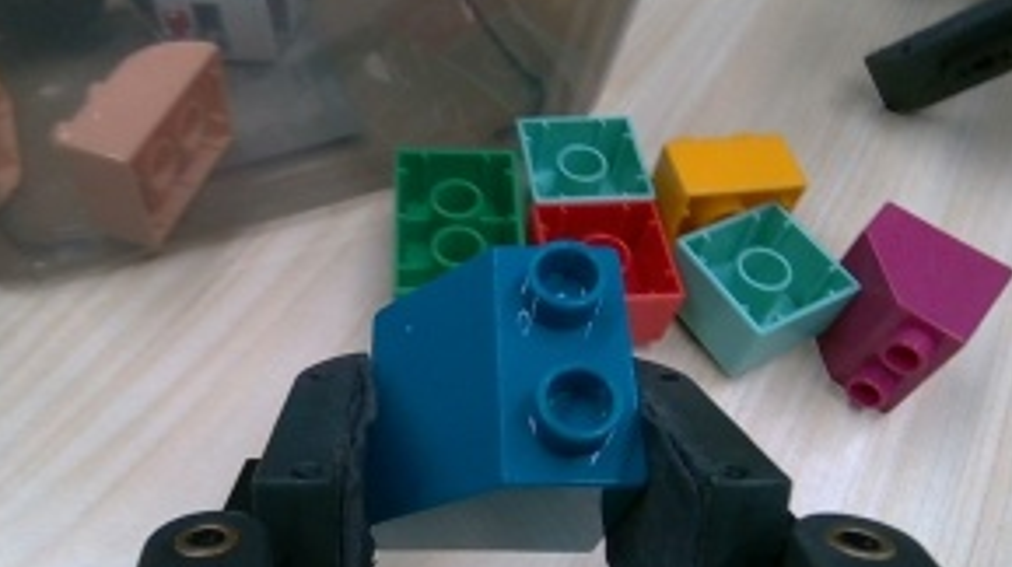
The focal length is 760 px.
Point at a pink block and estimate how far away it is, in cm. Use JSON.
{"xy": [933, 281], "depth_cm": 17.1}
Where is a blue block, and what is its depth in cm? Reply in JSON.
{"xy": [772, 288], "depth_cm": 18.3}
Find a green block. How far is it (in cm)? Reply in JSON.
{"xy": [456, 187], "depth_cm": 19.7}
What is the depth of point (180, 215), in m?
0.20
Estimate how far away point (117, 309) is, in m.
0.20
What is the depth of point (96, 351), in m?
0.20
